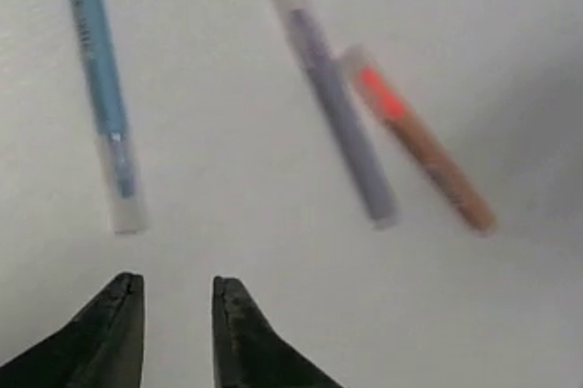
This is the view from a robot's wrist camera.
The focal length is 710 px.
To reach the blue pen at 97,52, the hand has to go left.
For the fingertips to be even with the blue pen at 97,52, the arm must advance 5.5 in.
